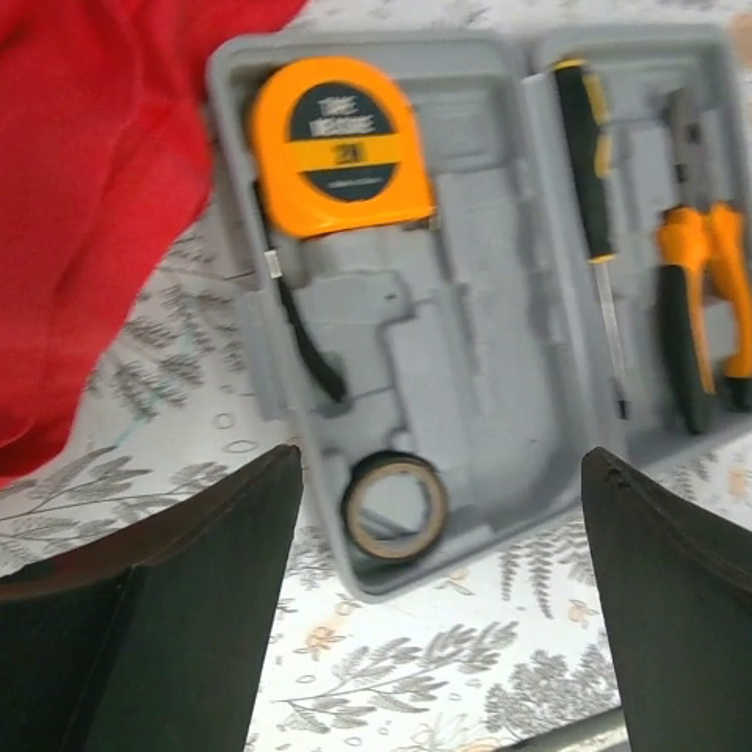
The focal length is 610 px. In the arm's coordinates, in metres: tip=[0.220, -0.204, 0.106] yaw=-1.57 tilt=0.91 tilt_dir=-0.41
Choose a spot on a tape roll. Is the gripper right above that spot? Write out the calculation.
Tape roll: pixel (384, 466)
Where the gripper would land: (332, 420)
Error right in the picture ≈ 0.018 m
Error up in the picture ≈ -0.017 m
Picture right, in the arm's axes = (cos(yaw), sin(yaw)) = (cos(-1.57), sin(-1.57)) = (0.001, -1.000)
Picture up, in the arm's axes = (-sin(yaw), cos(yaw)) = (1.000, 0.001)
Move = error right × picture right + error up × picture up = 0.018 × (0.001, -1.000) + (-0.017) × (1.000, 0.001) = (-0.017, -0.018) m
New position = tip + move = (0.220, -0.204) + (-0.017, -0.018) = (0.203, -0.222) m
Length of the move = √((-0.017)² + (-0.018)²) = 0.025 m
Lined up (within 0.02 m)? 0.025 ≥ 0.02, so no
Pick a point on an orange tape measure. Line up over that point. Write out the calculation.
Orange tape measure: pixel (336, 140)
Where the gripper would land: (332, 420)
Error right in the picture ≈ -0.003 m
Error up in the picture ≈ 0.098 m
Picture right, in the arm's axes = (cos(yaw), sin(yaw)) = (cos(-1.57), sin(-1.57)) = (0.001, -1.000)
Picture up, in the arm's axes = (-sin(yaw), cos(yaw)) = (1.000, 0.001)
Move = error right × picture right + error up × picture up = -0.003 × (0.001, -1.000) + 0.098 × (1.000, 0.001) = (0.098, 0.003) m
New position = tip + move = (0.220, -0.204) + (0.098, 0.003) = (0.318, -0.201) m
Length of the move = √(0.098² + 0.003²) = 0.098 m
Lined up to begin with (within 0.02 m)? 0.098 ≥ 0.02, so no
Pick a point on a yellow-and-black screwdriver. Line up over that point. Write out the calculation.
Yellow-and-black screwdriver: pixel (580, 86)
Where the gripper would land: (332, 420)
Error right in the picture ≈ 0.100 m
Error up in the picture ≈ 0.135 m
Picture right, in the arm's axes = (cos(yaw), sin(yaw)) = (cos(-1.57), sin(-1.57)) = (0.001, -1.000)
Picture up, in the arm's axes = (-sin(yaw), cos(yaw)) = (1.000, 0.001)
Move = error right × picture right + error up × picture up = 0.100 × (0.001, -1.000) + 0.135 × (1.000, 0.001) = (0.135, -0.100) m
New position = tip + move = (0.220, -0.204) + (0.135, -0.100) = (0.355, -0.304) m
Length of the move = √(0.135² + (-0.100)²) = 0.168 m
Lined up to begin with (within 0.02 m)? 0.168 ≥ 0.02, so no
